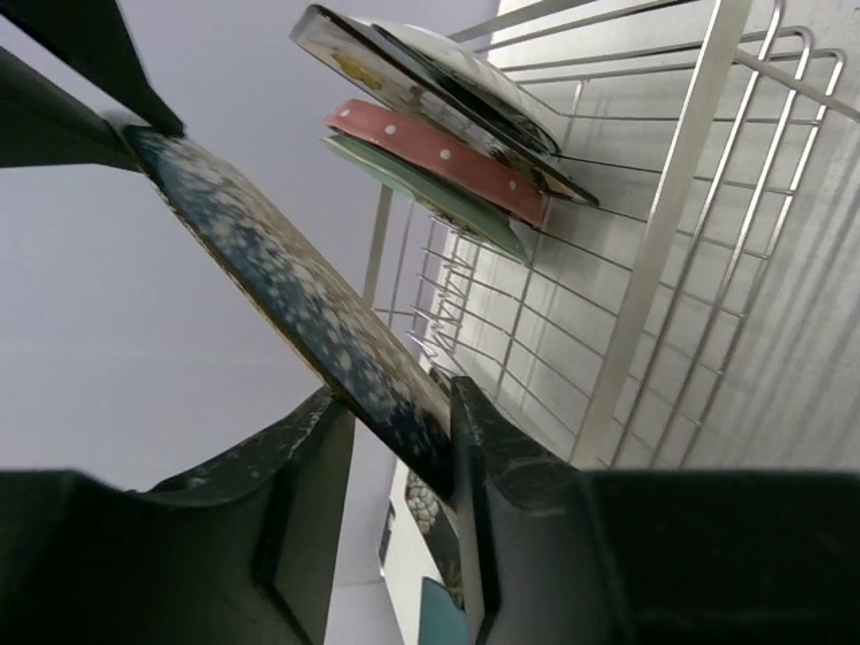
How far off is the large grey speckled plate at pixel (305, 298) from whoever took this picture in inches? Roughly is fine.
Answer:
5
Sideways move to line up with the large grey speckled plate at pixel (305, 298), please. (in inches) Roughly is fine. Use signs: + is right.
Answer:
-1
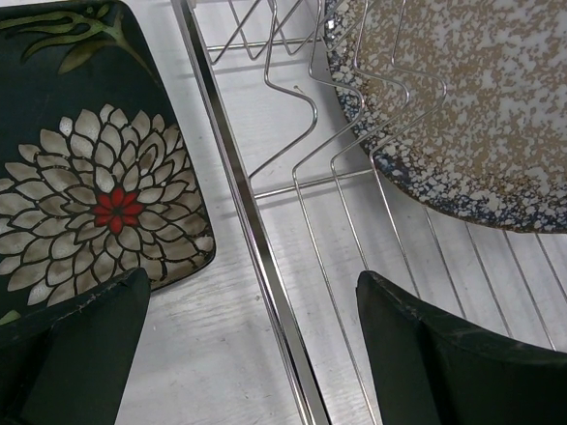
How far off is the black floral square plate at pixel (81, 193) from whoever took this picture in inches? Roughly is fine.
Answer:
9
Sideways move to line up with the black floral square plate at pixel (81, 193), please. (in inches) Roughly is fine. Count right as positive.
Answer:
-4
